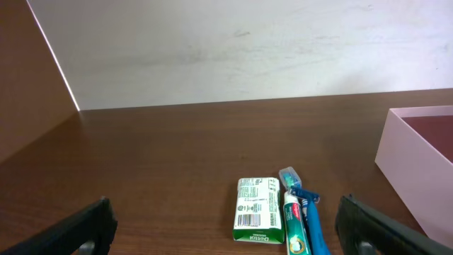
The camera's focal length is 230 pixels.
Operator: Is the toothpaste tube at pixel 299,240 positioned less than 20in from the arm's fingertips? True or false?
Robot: True.
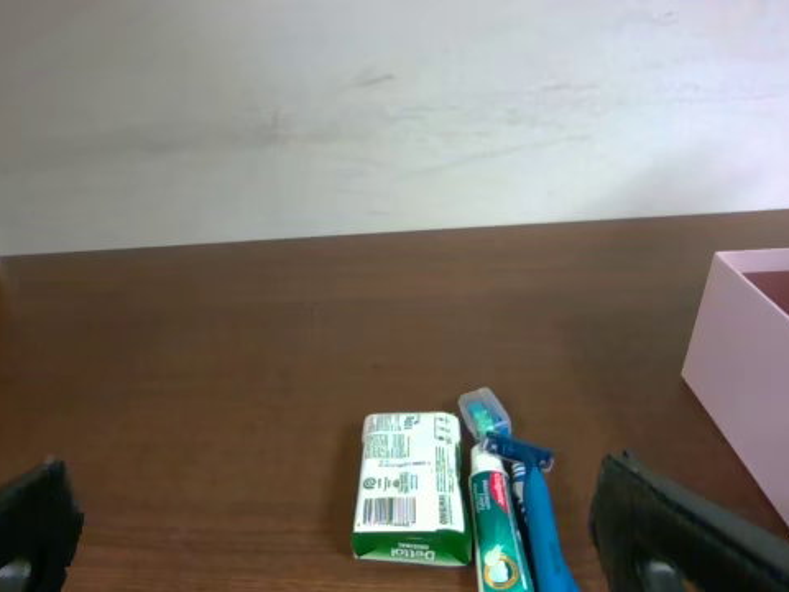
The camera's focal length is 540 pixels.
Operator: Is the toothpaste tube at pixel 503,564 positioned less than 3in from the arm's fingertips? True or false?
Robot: False.
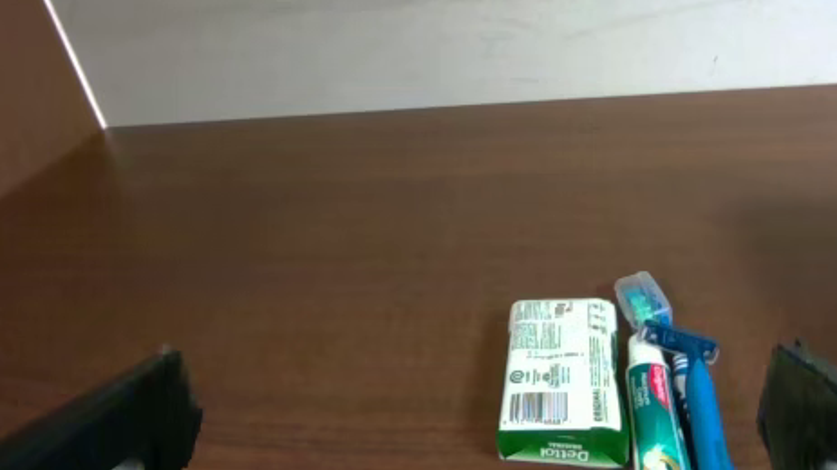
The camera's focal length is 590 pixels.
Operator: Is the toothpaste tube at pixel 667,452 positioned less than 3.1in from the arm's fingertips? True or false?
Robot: False.
